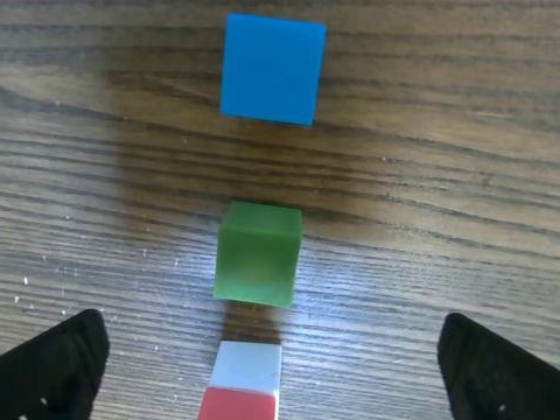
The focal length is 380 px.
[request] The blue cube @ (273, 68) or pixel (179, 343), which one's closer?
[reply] The blue cube @ (273, 68).
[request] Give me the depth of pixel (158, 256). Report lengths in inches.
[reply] 5.9 inches.
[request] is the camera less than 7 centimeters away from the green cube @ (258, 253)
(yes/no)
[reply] No.
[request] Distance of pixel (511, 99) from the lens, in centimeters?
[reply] 12.9 centimeters.
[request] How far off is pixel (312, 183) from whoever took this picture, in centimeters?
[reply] 13.9 centimeters.
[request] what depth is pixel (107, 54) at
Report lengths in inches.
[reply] 5.0 inches.
